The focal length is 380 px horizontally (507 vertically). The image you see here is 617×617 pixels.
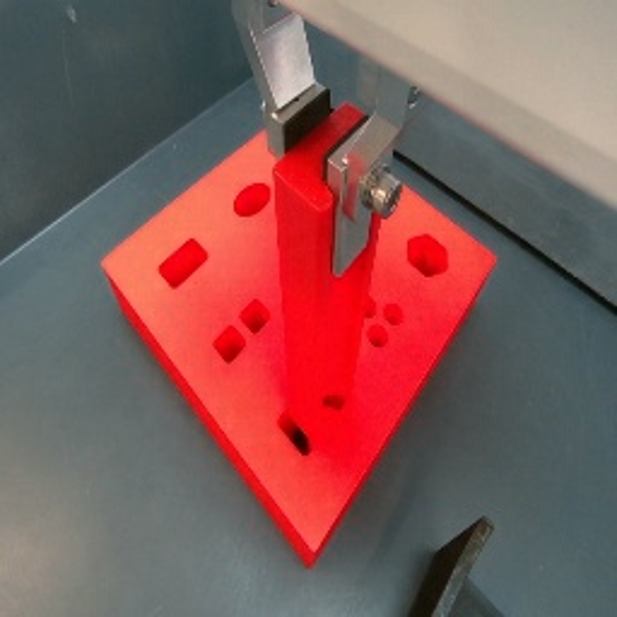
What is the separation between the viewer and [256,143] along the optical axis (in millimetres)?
361

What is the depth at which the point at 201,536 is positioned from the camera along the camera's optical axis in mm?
254

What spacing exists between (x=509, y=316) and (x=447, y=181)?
131 mm

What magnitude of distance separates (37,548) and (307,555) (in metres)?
0.180

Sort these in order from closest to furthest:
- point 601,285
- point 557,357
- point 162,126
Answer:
point 557,357 < point 601,285 < point 162,126

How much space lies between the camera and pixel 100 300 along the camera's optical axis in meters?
0.337

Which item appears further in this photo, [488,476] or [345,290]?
[488,476]

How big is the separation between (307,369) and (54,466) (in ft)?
0.689

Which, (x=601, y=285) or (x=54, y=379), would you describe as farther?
(x=601, y=285)

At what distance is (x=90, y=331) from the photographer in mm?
322

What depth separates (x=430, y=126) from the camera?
408 millimetres

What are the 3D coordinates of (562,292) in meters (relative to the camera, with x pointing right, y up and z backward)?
(0.249, 0.011, -0.355)

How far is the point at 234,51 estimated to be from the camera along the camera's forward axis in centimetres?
46.7

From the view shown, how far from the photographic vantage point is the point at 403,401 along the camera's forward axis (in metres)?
0.248

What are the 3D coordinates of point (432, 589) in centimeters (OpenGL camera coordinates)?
(7.5, -12.1, -21.4)

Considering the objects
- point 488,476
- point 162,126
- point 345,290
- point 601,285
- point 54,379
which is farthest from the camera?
point 162,126

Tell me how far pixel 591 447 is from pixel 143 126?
0.480 metres

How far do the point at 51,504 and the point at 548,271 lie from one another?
449 millimetres

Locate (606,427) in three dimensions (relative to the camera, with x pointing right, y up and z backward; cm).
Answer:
(24.2, -7.1, -29.6)

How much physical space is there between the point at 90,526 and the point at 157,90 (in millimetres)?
335

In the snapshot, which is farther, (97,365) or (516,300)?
(516,300)

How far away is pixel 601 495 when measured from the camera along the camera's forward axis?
273mm

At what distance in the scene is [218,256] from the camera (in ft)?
0.976
